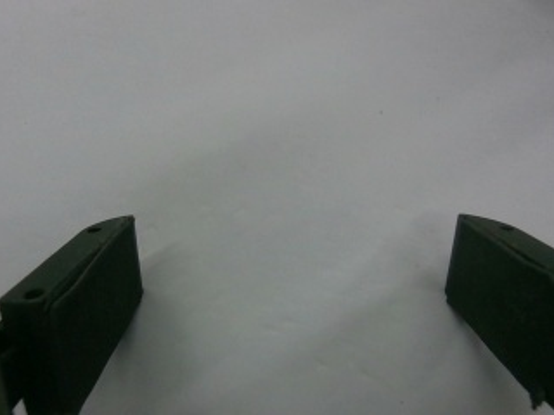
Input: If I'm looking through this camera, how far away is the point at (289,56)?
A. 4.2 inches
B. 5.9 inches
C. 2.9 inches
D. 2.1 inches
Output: B
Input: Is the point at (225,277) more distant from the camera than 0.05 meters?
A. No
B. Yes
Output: B
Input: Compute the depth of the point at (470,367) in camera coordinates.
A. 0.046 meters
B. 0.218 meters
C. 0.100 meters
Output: C
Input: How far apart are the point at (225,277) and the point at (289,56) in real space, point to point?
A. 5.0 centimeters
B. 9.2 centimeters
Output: B
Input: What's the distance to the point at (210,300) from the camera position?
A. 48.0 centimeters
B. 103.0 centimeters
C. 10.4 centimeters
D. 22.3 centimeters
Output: C
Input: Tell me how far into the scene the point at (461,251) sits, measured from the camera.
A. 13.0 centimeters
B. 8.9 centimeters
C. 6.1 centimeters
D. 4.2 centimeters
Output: B
